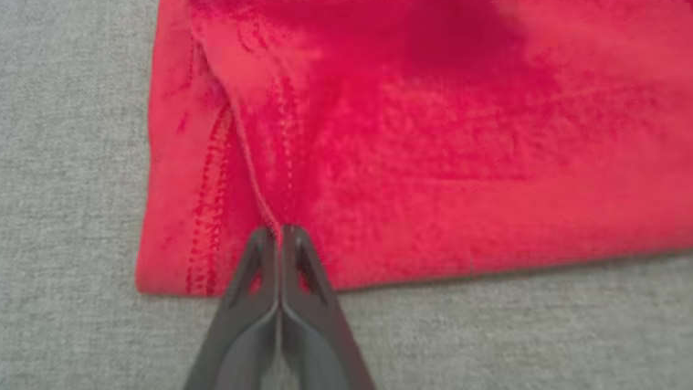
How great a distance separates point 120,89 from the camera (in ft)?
0.420

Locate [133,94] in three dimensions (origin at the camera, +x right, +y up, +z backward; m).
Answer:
(-0.064, 0.031, -0.127)

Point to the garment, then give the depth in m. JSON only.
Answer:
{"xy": [456, 110], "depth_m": 0.121}

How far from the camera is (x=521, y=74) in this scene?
0.404 ft

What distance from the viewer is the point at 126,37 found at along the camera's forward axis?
138mm

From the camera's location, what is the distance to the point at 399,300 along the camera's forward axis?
0.103 metres

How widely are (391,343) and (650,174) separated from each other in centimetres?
7.0

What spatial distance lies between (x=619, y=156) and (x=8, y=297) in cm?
15.3

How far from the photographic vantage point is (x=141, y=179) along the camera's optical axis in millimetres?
114

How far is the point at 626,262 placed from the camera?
0.108 metres

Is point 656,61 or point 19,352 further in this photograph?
point 656,61

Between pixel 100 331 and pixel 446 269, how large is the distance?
0.082 meters

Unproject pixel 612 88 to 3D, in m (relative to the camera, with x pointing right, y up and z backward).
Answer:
(0.064, 0.026, -0.121)

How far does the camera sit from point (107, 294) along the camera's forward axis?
0.101 m

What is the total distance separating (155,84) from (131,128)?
15 mm

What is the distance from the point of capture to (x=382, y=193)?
11.1 centimetres
